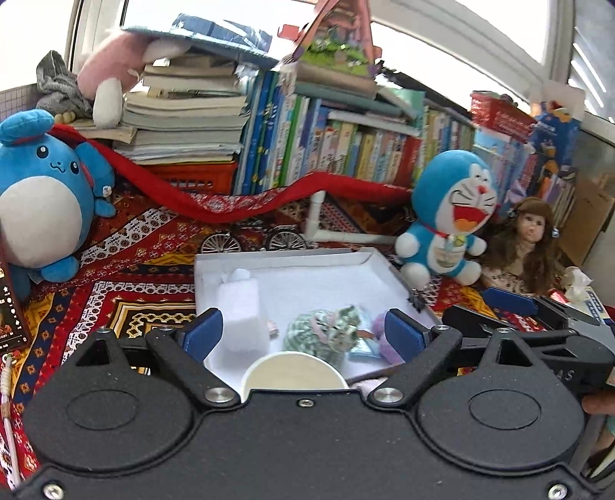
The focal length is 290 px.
[request] From the doll at (527, 239), how far is the point at (203, 456), in m? Reply in plain English.
[reply] The real-world distance between the doll at (527, 239) and the point at (203, 456) is approximately 0.655 metres.
[request] Which is nearer to the camera, would you say: the white foam block at (241, 312) or the toy bicycle at (253, 239)? Reply in plain English.
[reply] From the camera's viewpoint, the closer of the white foam block at (241, 312) and the toy bicycle at (253, 239) is the white foam block.
[request] What is the distance between the camera and the Doraemon plush at (449, 215), in m? Reply in plain English.
[reply] The Doraemon plush at (449, 215) sits 0.417 metres from the camera.
[request] Tell me if the doll at (527, 239) is beyond 1.2 metres from the camera. Reply YES or NO.
[reply] NO
[request] Is the shallow white tray at (346, 256) set back farther from the camera than the green-and-white scrunched cloth at (323, 334)? Reply YES or NO.
[reply] YES
[request] How long would a straight line from the shallow white tray at (346, 256) to the point at (409, 383) be, in m? Reply in plain English.
[reply] From the shallow white tray at (346, 256) to the point at (409, 383) it is 0.417 metres.
[request] What's the z-distance of the point at (409, 383) from the camera, in m? Reply in plain English.
[reply] The camera depth at the point at (409, 383) is 0.064 metres.
